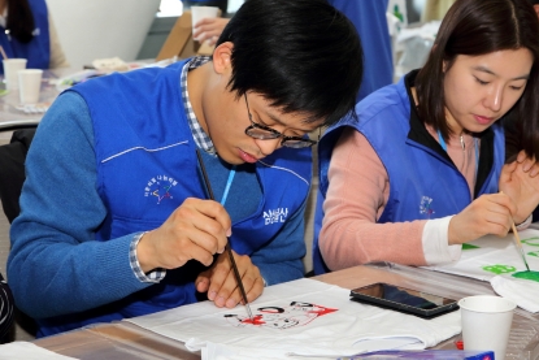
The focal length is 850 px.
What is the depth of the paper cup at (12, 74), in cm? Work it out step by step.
Opposite edges: (14, 58), (14, 90)
Actual size ≈ 12.2 cm
Size in pixels = 90 − 58 = 32 px
Distance from the camera = focal length × actual size / size in pixels = 850 × 12.2 / 32 = 324.1 cm
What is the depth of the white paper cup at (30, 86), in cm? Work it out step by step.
Opposite edges: (30, 69), (30, 104)
Actual size ≈ 12.4 cm
Size in pixels = 104 − 69 = 35 px
Distance from the camera = focal length × actual size / size in pixels = 850 × 12.4 / 35 = 301.1 cm
